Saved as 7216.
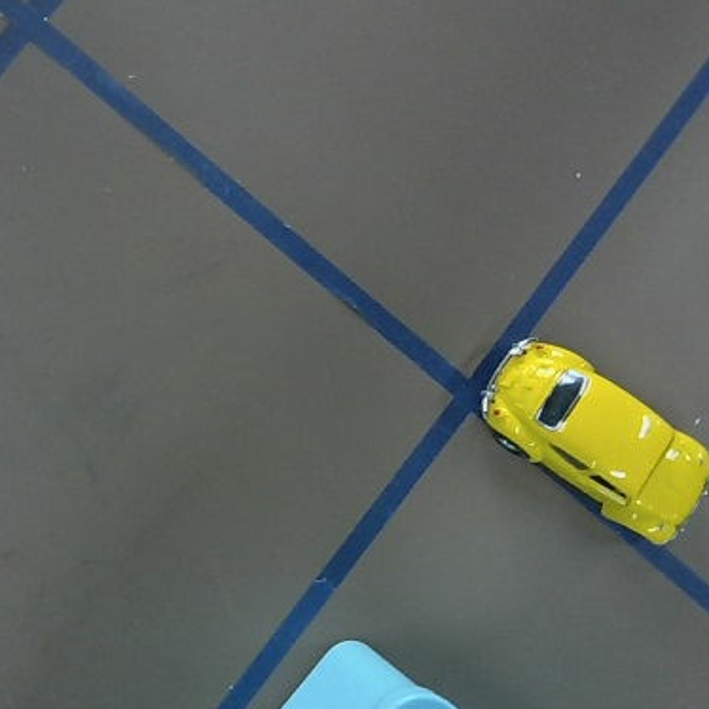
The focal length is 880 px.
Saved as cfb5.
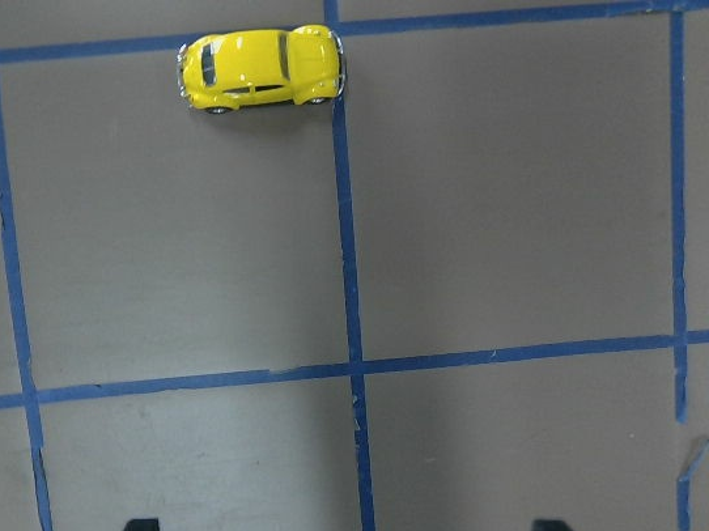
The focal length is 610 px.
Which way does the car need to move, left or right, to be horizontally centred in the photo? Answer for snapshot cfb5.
Right.

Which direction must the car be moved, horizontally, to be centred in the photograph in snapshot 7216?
Left.

